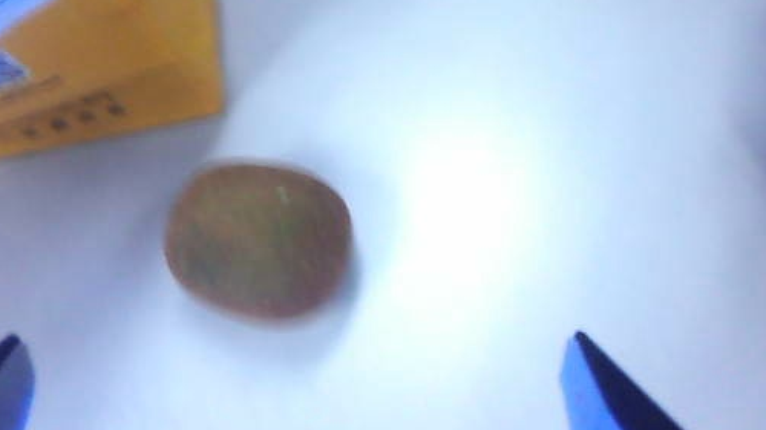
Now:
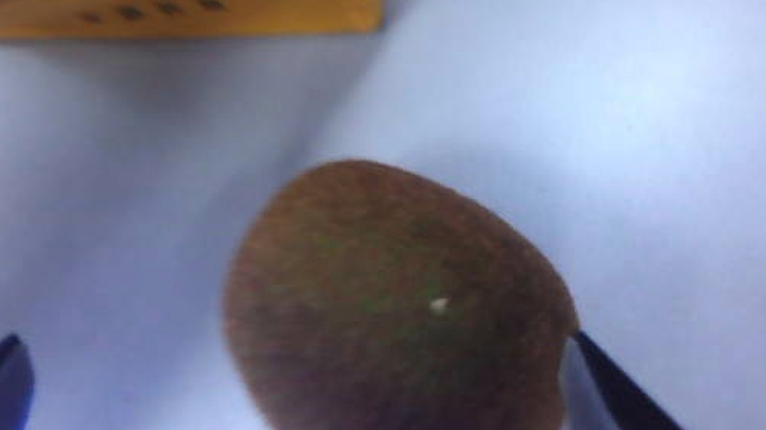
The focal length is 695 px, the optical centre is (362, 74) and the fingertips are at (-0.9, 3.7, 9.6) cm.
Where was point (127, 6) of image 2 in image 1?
[59, 119]
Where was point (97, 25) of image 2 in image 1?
[34, 137]
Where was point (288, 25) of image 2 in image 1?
[164, 117]
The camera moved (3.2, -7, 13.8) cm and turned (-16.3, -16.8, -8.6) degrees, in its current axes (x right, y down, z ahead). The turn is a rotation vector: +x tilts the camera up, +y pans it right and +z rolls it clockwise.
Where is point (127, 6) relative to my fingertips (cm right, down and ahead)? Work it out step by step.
Same point in image 1: (59, 119)
Lens distortion: small
With the camera's turn undone = (59, 119) rotated by (16.3, 16.8, 8.6) degrees = (286, -107)
Disparity in x = 286 - 127 = 159 px
Pixels from centre = 286 - 362 = -76 px
Depth = (focal length × move right - pixels from centre × move ahead) / disparity = (695 × 3.2 - (-76) × 13.8) / 159 = (2224 - (-1048.8)) / 159 = 3272.8 / 159 = 20.6 cm
Right of the camera = (x - centre x) × depth / focal length = (127 - 362) × 20.6 / 695 = -7.0 cm
Down from the camera = (y - centre y) × depth / focal length = (6 - 74) × 20.6 / 695 = -2.0 cm
From the fingertips = (right, down, depth) - fingertips = (-7.0, -2.0, 20.6) - (-0.9, 3.7, 9.6) = (-6.1, -5.7, 11.0) cm
Between the fingers? no
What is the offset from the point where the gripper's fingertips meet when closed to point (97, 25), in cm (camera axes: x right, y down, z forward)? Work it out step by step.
Same point in image 1: (34, 137)
Lens distortion: small
With the camera's turn undone = (34, 137) rotated by (16.3, 16.8, 8.6) degrees = (264, -92)
Disparity in x = 264 - 97 = 167 px
Pixels from centre = 264 - 362 = -98 px
Depth = (focal length × move right - pixels from centre × move ahead) / disparity = (695 × 3.2 - (-98) × 13.8) / 167 = (2224 - (-1352.4)) / 167 = 3576.4 / 167 = 21.4 cm
Right of the camera = (x - centre x) × depth / focal length = (97 - 362) × 21.4 / 695 = -8.2 cm
Down from the camera = (y - centre y) × depth / focal length = (25 - 74) × 21.4 / 695 = -1.5 cm
From the fingertips = (right, down, depth) - fingertips = (-8.2, -1.5, 21.4) - (-0.9, 3.7, 9.6) = (-7.3, -5.2, 11.8) cm
Between the fingers? no
